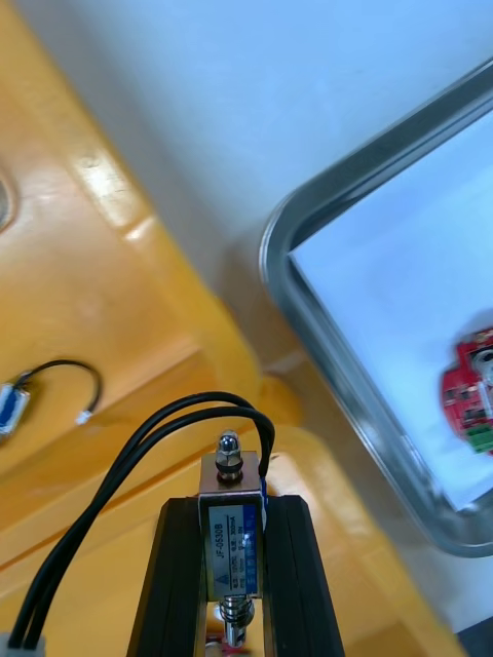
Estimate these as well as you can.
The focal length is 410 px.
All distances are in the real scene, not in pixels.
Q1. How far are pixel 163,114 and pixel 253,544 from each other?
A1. They're about 19.0 centimeters apart.

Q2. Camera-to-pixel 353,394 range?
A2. Somewhere near 21.5 centimeters.

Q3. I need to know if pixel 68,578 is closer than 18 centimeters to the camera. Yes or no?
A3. no

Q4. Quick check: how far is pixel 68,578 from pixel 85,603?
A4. Best guess: 2.5 centimeters.

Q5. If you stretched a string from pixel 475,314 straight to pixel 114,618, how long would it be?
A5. Somewhere around 32.2 centimeters.

